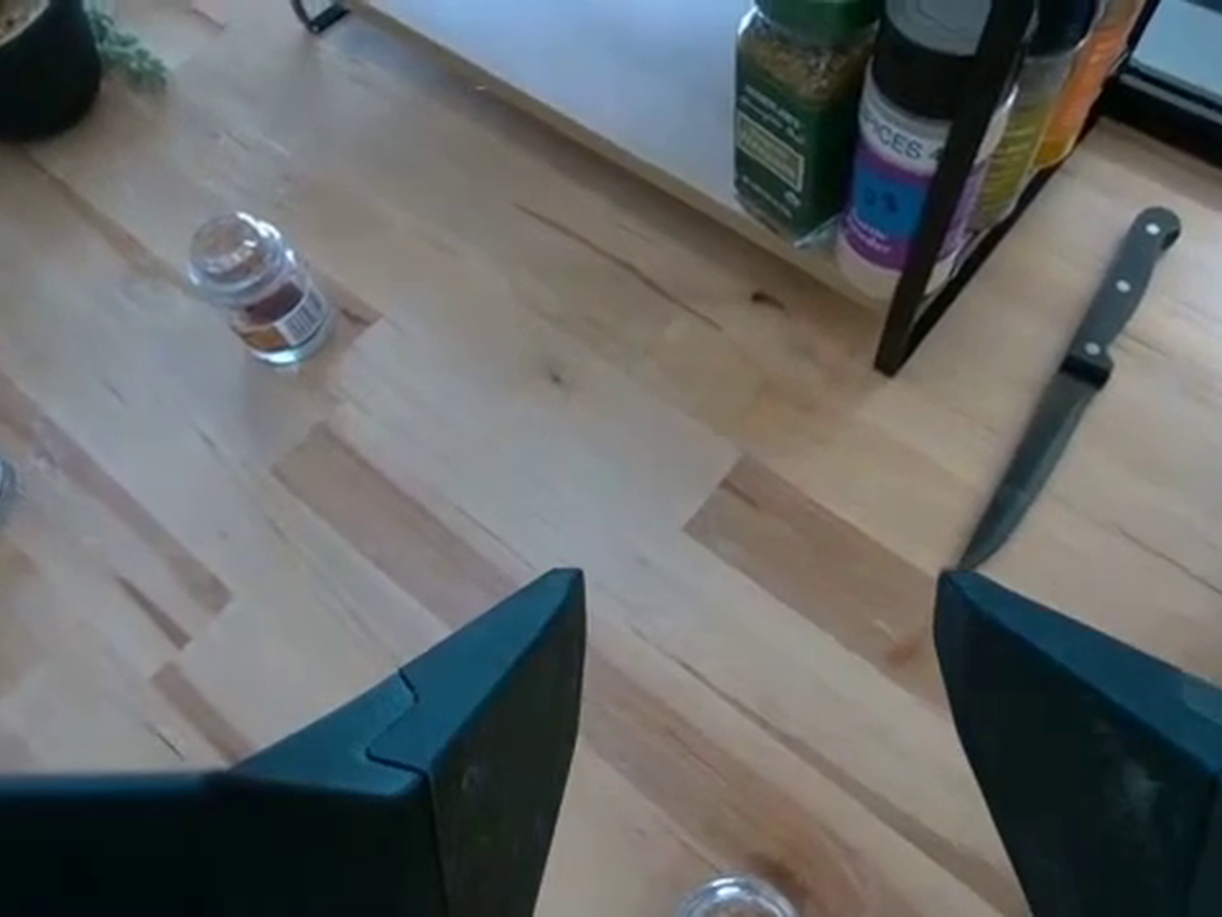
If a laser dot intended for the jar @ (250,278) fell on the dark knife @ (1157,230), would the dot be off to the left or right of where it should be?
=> right
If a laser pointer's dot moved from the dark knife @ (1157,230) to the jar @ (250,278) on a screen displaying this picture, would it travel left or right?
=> left
